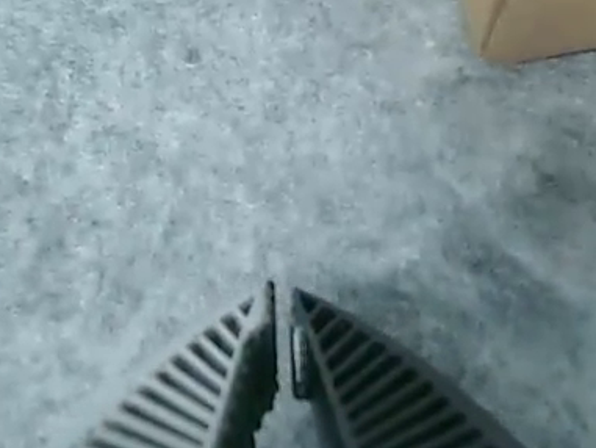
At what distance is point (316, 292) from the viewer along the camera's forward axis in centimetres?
16.6

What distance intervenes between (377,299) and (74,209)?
0.255 ft

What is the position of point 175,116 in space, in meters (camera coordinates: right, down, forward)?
(-0.031, -0.028, 0.184)

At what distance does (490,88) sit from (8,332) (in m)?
0.130

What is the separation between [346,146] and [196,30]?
0.175ft

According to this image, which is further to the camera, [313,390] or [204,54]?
[204,54]

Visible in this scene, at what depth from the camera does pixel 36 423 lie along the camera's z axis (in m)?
0.163

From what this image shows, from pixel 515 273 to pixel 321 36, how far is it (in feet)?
0.262

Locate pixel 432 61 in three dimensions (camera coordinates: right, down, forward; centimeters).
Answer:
(3.5, -4.2, 18.1)

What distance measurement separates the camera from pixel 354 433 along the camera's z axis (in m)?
0.093

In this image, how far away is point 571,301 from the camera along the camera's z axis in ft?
0.520

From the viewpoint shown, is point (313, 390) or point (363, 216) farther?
point (363, 216)

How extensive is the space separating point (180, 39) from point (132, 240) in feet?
0.184

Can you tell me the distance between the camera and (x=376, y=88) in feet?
0.592

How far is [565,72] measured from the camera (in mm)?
176

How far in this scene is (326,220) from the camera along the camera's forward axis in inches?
6.74

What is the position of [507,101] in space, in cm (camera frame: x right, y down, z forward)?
(5.3, -3.1, 17.5)

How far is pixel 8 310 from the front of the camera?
172 millimetres

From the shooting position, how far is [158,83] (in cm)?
18.7

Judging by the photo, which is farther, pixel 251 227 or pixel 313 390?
pixel 251 227
